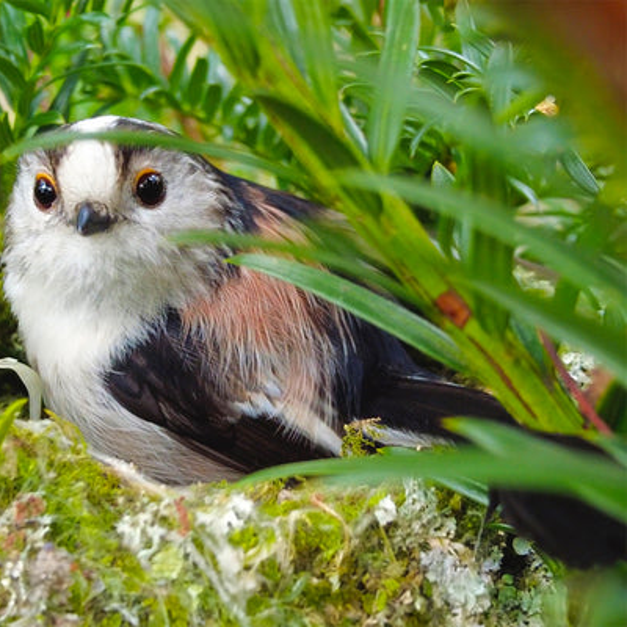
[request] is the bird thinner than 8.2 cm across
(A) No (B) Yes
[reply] B
